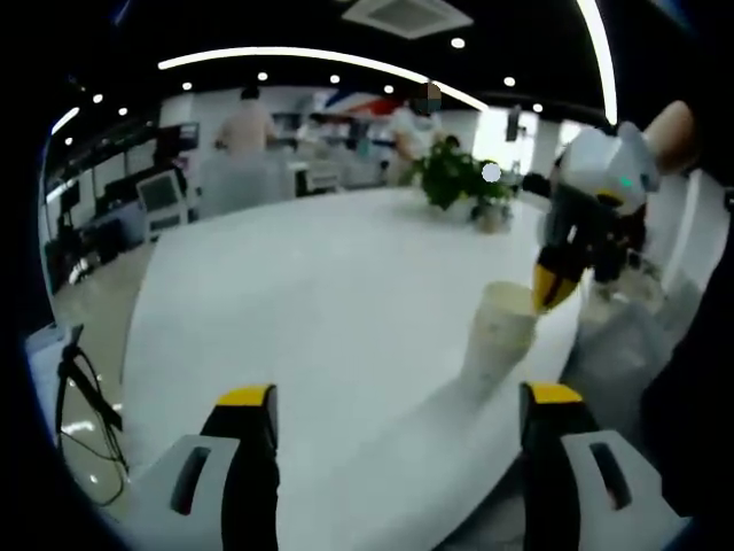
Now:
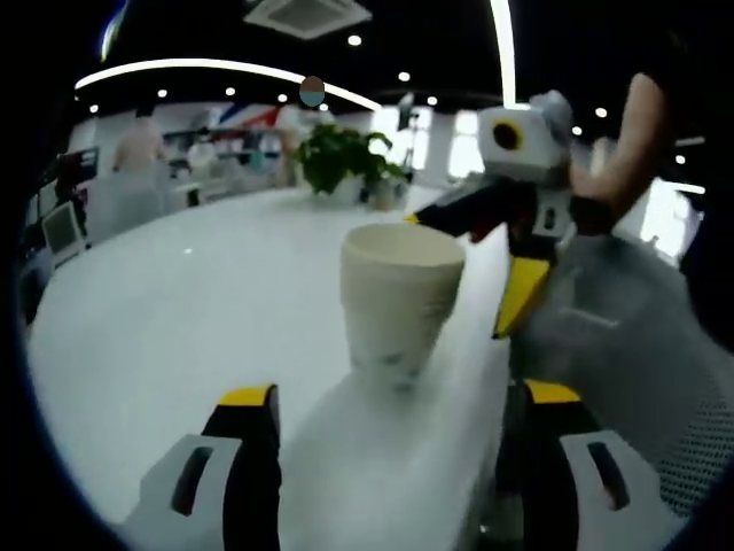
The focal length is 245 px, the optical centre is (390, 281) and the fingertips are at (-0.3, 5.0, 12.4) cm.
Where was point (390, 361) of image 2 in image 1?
[484, 379]
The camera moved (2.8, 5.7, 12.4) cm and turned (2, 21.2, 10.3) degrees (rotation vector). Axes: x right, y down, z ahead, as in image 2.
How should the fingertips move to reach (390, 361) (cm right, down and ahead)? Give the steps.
Match in image 1: (484, 379)
Lens distortion: too large to triangulate
Depth ≈ 13.9 cm
Right of the camera ≈ 0.0 cm
Down from the camera ≈ 4.7 cm
From the fingertips = (right, down, depth) - fingertips = (0.0, 4.7, 13.9) - (-0.3, 5.0, 12.4) = (0.3, -0.3, 1.5) cm
Between the fingers? maybe
